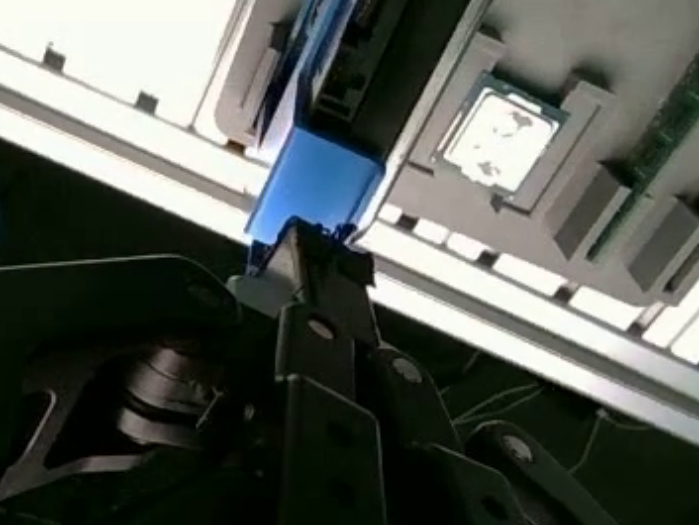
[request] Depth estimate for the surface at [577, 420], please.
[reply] 141.4 centimeters
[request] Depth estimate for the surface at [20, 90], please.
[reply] 30.5 centimeters
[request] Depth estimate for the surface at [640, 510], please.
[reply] 150.9 centimeters
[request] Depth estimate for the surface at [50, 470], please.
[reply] 9.5 centimeters
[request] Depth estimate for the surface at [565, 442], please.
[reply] 143.5 centimeters
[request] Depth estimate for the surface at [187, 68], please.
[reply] 30.6 centimeters
